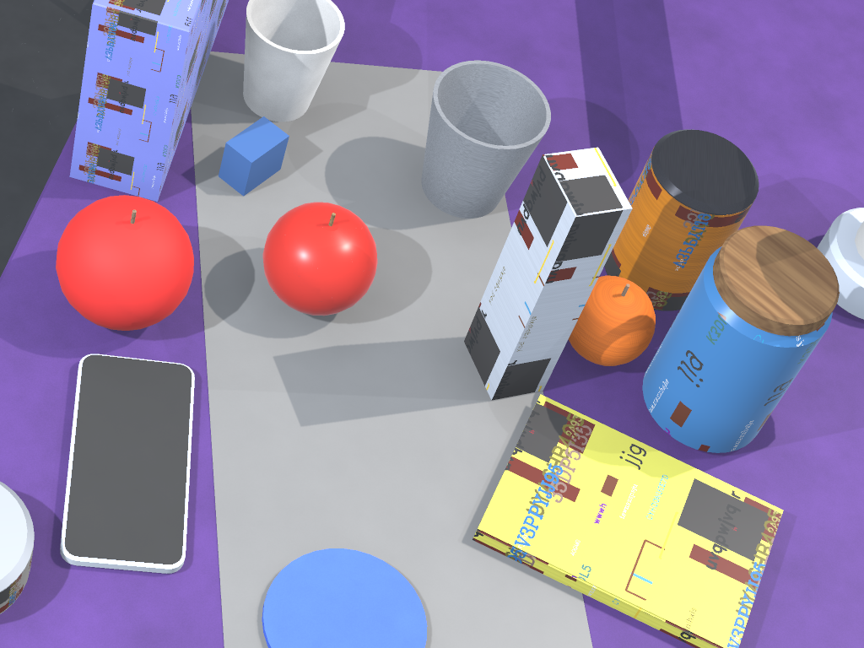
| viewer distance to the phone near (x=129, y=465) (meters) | 1.1 |
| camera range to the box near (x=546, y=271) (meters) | 1.1 |
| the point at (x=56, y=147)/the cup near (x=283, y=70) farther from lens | point at (x=56, y=147) |
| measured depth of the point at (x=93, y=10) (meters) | 1.1 |
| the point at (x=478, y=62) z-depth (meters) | 1.2 |
